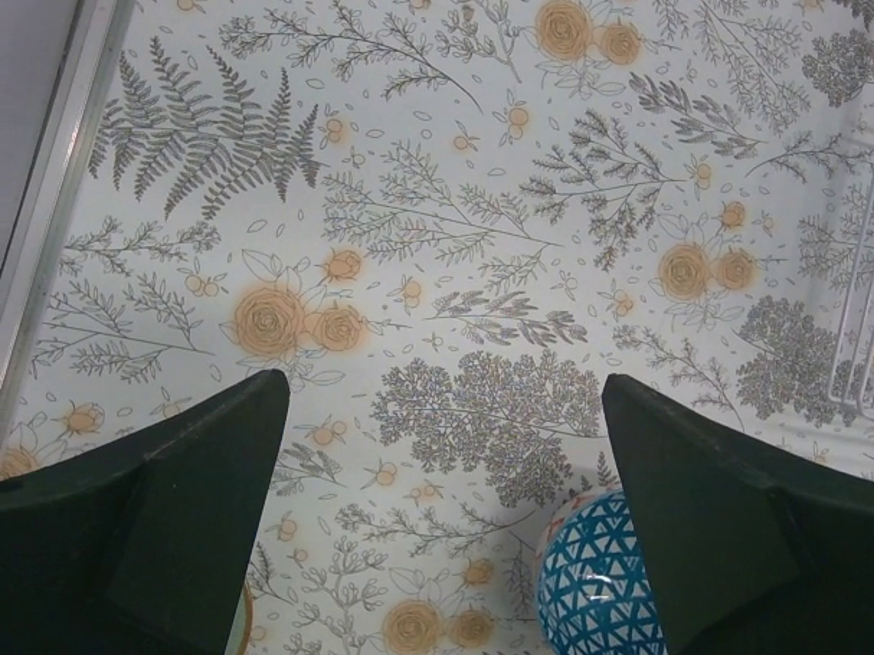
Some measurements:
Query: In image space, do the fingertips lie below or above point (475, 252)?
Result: below
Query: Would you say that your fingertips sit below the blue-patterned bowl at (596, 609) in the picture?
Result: no
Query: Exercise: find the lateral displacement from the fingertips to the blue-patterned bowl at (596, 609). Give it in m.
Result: 0.079 right
